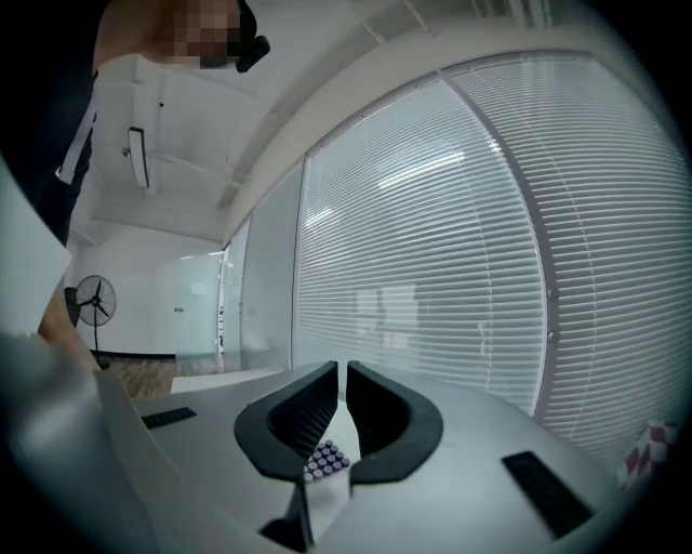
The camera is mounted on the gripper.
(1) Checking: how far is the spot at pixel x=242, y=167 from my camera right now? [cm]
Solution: 198.9 cm
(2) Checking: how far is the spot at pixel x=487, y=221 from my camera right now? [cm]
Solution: 34.5 cm
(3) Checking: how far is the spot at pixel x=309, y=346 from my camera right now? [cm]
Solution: 76.0 cm
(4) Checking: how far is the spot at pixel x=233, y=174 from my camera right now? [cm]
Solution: 207.8 cm
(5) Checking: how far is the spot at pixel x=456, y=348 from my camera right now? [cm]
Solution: 37.6 cm
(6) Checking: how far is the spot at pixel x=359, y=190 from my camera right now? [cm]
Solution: 64.5 cm
